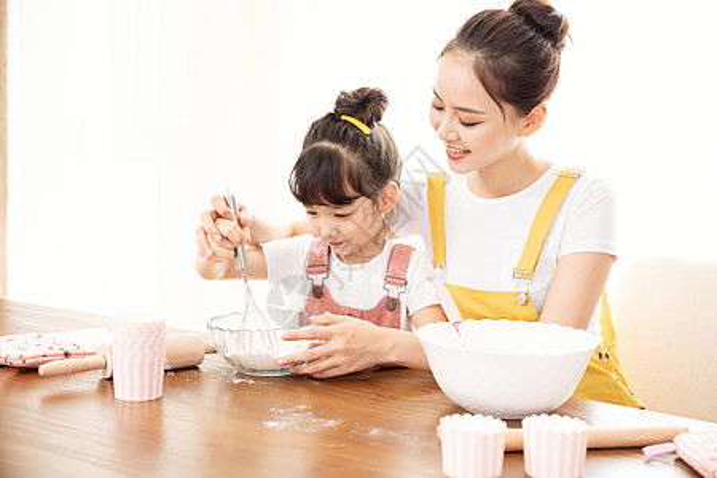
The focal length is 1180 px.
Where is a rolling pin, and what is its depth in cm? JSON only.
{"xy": [609, 435], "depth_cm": 163.2}
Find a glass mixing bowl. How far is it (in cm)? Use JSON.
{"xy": [257, 340], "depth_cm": 199.1}
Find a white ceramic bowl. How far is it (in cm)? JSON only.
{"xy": [507, 364], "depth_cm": 168.8}
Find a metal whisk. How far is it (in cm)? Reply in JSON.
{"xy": [249, 303], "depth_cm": 216.9}
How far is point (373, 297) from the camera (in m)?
2.41
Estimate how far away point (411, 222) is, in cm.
253.8
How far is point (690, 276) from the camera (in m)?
2.50
